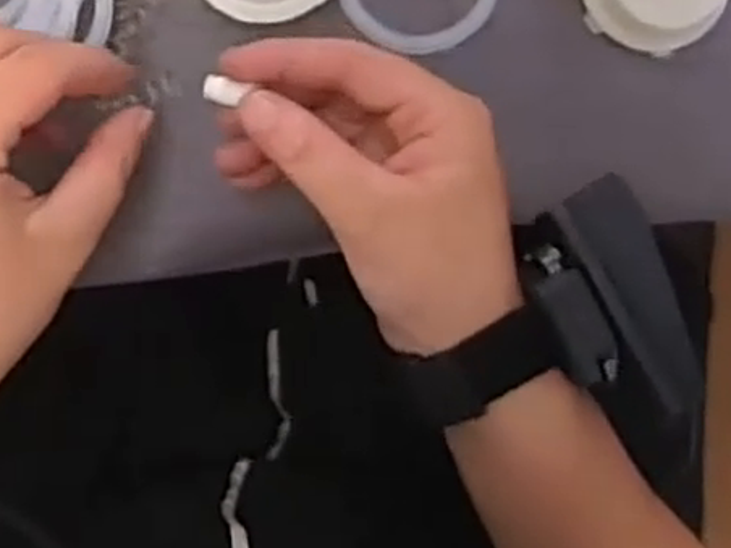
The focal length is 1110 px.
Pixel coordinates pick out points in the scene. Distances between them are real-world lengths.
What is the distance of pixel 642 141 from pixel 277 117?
154 millimetres

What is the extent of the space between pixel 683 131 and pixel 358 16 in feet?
0.418

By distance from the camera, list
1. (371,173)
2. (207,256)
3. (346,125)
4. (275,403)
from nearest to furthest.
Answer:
(371,173)
(346,125)
(207,256)
(275,403)

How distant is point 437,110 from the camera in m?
0.327

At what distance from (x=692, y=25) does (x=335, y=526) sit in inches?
9.48

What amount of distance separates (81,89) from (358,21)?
0.345ft

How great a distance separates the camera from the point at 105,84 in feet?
1.099

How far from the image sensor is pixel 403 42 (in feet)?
1.256

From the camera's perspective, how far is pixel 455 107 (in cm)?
32.8

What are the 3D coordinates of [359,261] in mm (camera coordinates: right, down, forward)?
(-2, -4, 328)

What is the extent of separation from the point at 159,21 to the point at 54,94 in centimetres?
7.5

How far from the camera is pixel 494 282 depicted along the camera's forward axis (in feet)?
1.091

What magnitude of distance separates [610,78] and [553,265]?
10.8 centimetres

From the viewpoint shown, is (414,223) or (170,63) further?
(170,63)

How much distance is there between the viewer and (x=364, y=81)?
328mm

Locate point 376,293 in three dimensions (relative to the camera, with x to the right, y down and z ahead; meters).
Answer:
(0.003, 0.006, 0.332)

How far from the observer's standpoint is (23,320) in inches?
12.72

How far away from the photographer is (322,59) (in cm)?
32.6

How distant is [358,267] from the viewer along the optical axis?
1.083 ft

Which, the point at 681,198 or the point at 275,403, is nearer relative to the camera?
the point at 681,198

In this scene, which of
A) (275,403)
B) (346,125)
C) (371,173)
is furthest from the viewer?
(275,403)

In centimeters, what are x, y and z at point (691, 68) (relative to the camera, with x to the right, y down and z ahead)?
(11.8, -7.5, 40.6)

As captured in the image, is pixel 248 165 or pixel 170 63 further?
pixel 170 63
